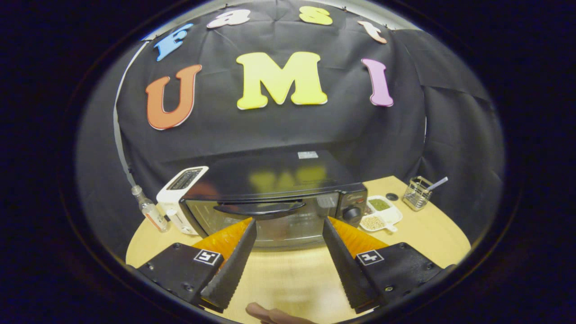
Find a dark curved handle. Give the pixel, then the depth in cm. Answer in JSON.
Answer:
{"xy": [260, 208], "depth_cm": 19.2}

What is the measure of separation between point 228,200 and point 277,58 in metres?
0.593

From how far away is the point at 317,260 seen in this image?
253mm

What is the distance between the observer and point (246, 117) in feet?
1.585

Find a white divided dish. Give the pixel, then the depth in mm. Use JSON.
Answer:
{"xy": [382, 214], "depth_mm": 349}

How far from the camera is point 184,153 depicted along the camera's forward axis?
0.467m

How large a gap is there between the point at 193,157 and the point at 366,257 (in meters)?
0.617

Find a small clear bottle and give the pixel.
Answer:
[150, 211]

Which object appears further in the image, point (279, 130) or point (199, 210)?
point (279, 130)

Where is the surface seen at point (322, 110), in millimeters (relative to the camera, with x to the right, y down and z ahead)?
(118, -236, 520)

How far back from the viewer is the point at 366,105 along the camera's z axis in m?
0.534

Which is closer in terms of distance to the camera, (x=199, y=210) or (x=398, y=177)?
(x=199, y=210)

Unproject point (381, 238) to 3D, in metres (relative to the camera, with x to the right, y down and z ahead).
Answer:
(0.241, 0.229, 0.281)

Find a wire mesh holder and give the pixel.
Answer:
[417,193]

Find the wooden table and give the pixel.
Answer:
(288,278)

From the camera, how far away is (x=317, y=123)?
1.749 feet

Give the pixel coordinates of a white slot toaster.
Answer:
[180,193]

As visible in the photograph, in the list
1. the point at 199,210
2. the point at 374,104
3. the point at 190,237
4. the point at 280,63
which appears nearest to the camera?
the point at 199,210

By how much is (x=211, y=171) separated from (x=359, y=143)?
582mm

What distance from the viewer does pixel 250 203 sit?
20.0 centimetres

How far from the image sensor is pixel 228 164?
0.333 metres

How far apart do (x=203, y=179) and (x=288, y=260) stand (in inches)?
10.87

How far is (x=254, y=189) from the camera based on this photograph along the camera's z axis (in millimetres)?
225
